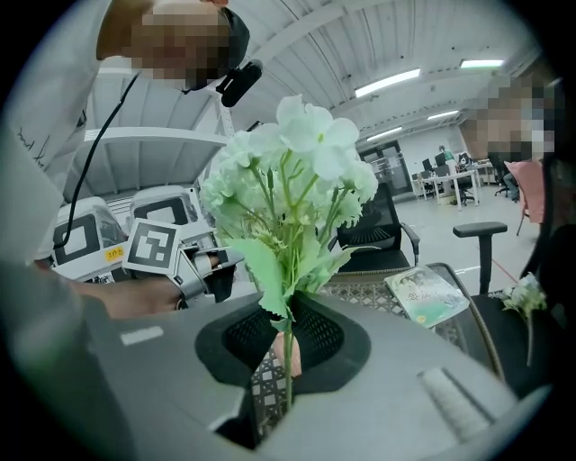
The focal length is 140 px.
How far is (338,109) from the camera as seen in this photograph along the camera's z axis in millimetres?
2325

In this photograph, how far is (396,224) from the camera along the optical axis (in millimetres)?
850

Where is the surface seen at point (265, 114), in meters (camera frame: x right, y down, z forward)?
(-0.422, -1.954, 1.911)

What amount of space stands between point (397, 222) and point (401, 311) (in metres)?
0.80

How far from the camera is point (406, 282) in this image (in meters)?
0.34

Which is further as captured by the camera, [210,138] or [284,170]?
[210,138]

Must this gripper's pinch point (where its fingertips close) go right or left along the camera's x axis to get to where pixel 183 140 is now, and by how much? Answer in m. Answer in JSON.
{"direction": "left", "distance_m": 0.449}

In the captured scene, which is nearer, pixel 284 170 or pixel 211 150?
pixel 284 170

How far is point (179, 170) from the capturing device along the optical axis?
647mm

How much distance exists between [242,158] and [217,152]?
0.77 metres

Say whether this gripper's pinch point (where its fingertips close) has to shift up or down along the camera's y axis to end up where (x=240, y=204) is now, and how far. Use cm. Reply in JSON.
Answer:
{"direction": "up", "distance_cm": 7.3}

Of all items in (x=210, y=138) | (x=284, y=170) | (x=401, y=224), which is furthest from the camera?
(x=401, y=224)

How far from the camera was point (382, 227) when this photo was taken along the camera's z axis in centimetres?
92.3

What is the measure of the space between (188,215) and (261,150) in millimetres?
584

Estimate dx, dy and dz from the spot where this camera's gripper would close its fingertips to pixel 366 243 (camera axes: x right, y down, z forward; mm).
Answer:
(609, 59, 893)

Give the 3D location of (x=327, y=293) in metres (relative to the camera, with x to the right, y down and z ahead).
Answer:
(0.135, 0.236, 0.471)

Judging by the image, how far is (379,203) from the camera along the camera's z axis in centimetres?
93.5

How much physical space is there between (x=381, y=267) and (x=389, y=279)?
0.48m

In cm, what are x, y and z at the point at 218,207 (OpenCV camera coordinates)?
(-6.2, -1.9, 10.8)

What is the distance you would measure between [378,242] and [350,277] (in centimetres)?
63.4

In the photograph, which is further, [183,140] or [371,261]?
[371,261]

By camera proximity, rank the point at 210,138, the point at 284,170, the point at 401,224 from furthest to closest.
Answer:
the point at 401,224 → the point at 210,138 → the point at 284,170

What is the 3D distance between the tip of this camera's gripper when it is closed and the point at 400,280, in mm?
459

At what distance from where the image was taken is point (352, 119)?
2.81 metres

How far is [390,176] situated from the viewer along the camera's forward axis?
3438 mm

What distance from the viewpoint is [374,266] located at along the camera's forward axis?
2.766 ft
